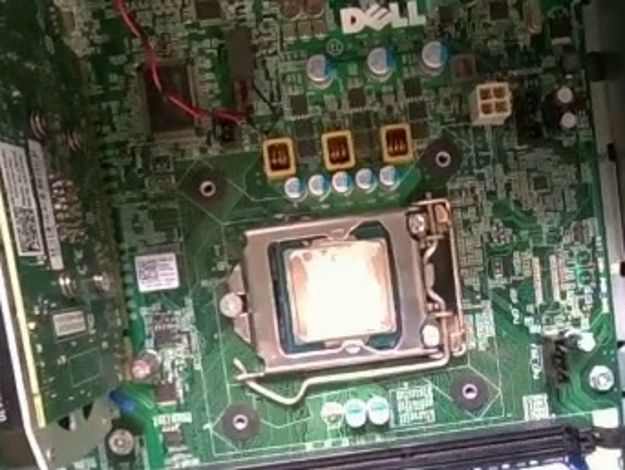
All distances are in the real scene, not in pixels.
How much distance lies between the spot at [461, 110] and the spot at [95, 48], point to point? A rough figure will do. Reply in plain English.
Approximately 117 mm.
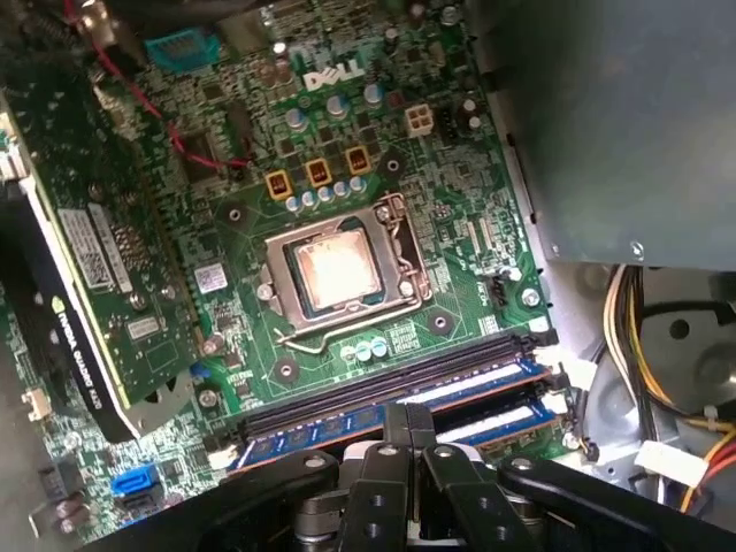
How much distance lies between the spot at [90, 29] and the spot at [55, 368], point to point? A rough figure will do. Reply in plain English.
Approximately 144 mm.
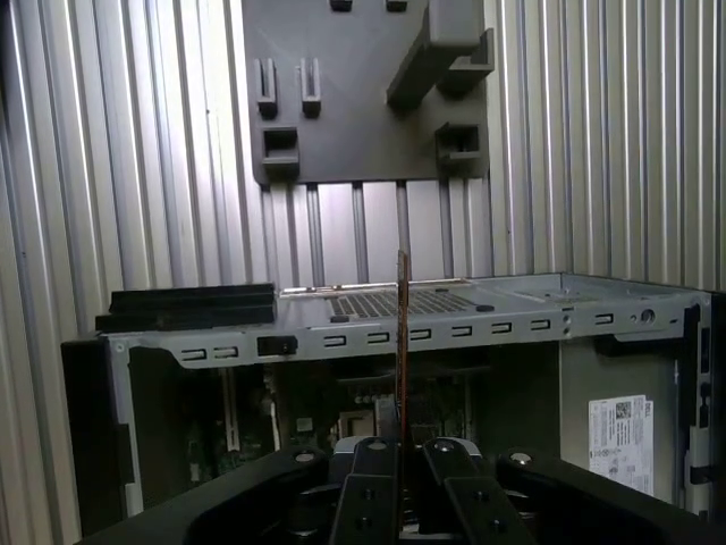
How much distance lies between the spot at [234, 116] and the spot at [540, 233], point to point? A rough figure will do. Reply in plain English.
Approximately 292 mm.
